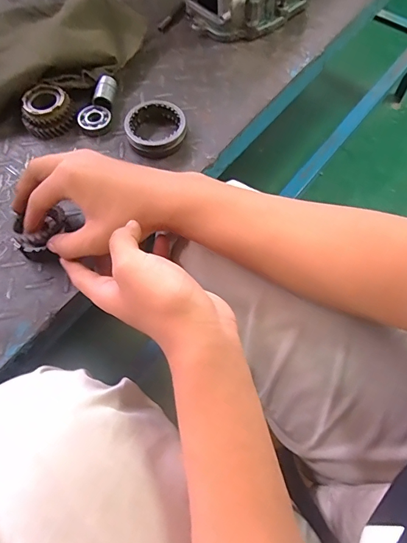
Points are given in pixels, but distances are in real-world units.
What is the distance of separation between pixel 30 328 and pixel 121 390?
0.365ft

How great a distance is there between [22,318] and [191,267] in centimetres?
16.6

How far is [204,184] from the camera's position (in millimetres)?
343

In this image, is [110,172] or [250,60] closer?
[110,172]

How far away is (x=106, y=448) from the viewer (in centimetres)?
28.8

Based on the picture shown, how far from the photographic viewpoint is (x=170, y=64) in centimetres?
54.5

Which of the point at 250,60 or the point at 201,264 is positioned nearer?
the point at 201,264

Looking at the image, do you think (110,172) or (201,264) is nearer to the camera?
(110,172)

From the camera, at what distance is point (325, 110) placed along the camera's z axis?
149.7cm

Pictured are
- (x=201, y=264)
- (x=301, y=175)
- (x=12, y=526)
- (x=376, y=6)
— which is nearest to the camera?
(x=12, y=526)

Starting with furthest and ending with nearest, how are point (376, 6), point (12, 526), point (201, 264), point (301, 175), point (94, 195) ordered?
point (301, 175) > point (376, 6) > point (201, 264) > point (94, 195) > point (12, 526)

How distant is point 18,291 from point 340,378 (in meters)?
0.318

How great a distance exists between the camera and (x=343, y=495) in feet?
1.285

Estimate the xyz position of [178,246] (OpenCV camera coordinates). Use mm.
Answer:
(-23, -23, 375)

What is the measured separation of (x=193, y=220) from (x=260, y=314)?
10.6cm

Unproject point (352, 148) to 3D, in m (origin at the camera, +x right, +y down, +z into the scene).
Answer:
(0.485, -0.399, 1.315)

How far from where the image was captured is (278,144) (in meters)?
1.290

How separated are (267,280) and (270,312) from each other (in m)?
0.032

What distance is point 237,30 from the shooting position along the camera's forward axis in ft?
1.825

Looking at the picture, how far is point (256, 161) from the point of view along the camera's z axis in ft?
4.290

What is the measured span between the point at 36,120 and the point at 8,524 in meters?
0.409

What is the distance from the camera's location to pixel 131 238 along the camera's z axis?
298 millimetres

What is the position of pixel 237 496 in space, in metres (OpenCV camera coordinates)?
(0.022, 0.143, 0.257)
